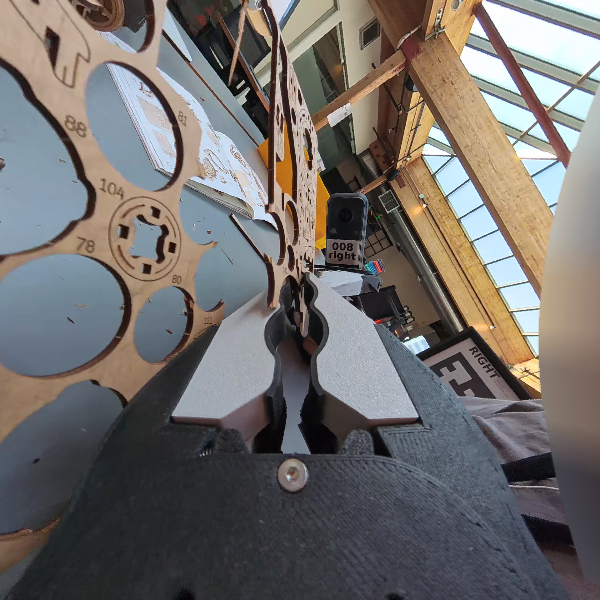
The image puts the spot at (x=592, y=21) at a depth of 3.15 meters.
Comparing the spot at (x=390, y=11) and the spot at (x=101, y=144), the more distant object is the spot at (x=390, y=11).
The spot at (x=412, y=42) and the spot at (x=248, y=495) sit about 5.76 meters from each other.
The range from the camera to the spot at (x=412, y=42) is 3.85 meters.
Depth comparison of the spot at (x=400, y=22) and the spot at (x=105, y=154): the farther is the spot at (x=400, y=22).
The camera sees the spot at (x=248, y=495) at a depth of 0.05 meters.
